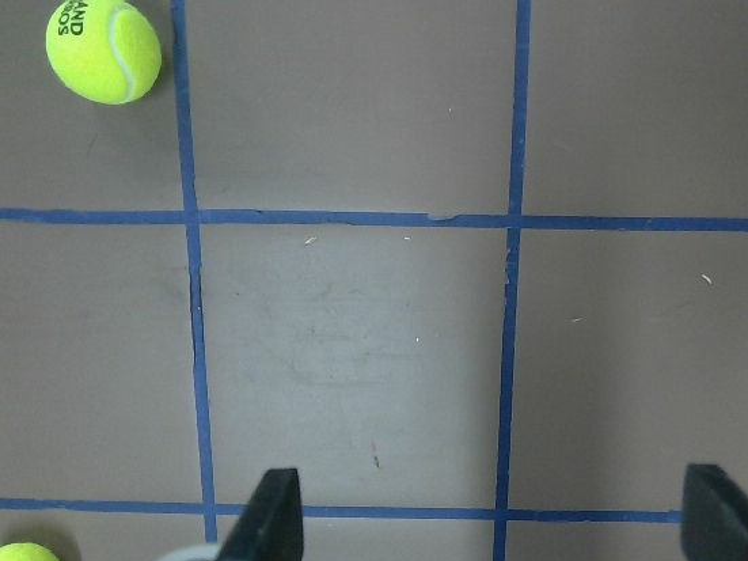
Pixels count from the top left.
the tennis ball at pixel (101, 44) lateral side vs the fingertips: left
the tennis ball at pixel (101, 44) approach depth from the fingertips: 26.3 cm
